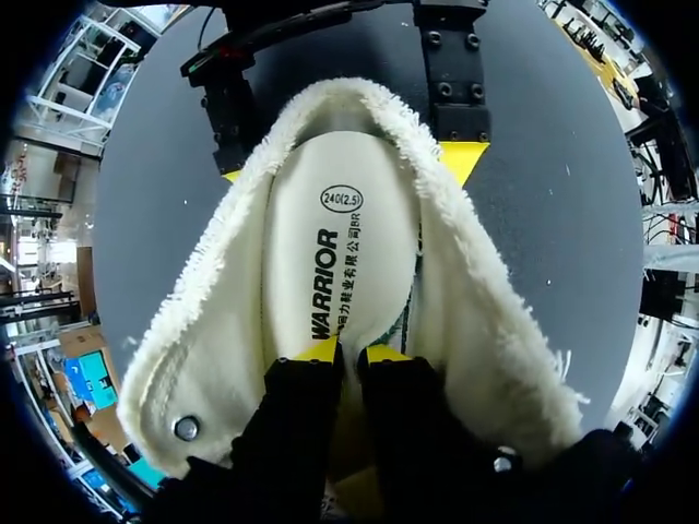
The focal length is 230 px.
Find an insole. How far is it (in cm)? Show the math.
Location: (343, 215)
Edge pixels: (265, 246), (416, 252)
Size in the image = √((416 - 265)² + (252 - 246)²) = 151 px
Physical size ≈ 6.6 cm
Distance from the camera = focal length × physical size / size in the image = 230 × 6.6 / 151 = 10.1 cm
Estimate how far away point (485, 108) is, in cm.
6.0
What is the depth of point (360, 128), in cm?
9.6
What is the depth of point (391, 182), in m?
0.094
